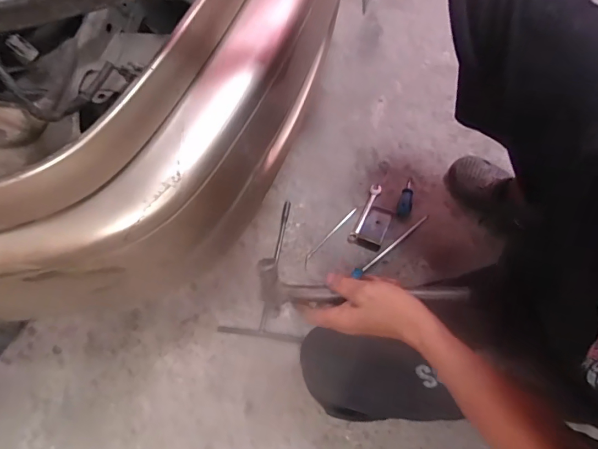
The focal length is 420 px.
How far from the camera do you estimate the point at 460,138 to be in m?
0.963

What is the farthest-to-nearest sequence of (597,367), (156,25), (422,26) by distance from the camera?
(422,26)
(156,25)
(597,367)

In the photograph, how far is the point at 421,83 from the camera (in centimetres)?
103.4

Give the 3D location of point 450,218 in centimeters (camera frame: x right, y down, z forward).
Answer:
(31.8, -1.2, 87.1)

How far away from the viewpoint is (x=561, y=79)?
0.532 meters

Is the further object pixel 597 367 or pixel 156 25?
pixel 156 25

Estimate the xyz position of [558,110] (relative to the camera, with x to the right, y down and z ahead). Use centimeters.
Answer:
(34.6, -15.2, 55.0)

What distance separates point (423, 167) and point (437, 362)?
609mm

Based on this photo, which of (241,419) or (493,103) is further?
(241,419)

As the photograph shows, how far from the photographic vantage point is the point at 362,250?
881mm

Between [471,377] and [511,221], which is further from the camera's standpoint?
[511,221]

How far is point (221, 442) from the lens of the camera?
0.773 meters

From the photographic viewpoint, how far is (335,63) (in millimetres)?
1080

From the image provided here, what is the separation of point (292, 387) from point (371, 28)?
92.2cm

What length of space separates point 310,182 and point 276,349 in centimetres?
36.8

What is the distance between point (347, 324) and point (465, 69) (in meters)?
0.395

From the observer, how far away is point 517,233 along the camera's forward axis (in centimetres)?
65.6

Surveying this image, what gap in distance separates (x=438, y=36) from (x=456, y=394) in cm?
94.3

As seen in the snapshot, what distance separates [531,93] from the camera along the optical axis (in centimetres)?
55.6

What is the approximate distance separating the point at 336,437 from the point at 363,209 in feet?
1.490

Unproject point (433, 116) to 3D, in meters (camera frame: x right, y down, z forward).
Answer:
(0.319, -0.254, 0.990)

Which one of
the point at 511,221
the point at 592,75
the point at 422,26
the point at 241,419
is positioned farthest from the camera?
the point at 422,26

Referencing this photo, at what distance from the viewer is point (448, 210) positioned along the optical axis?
0.880 meters
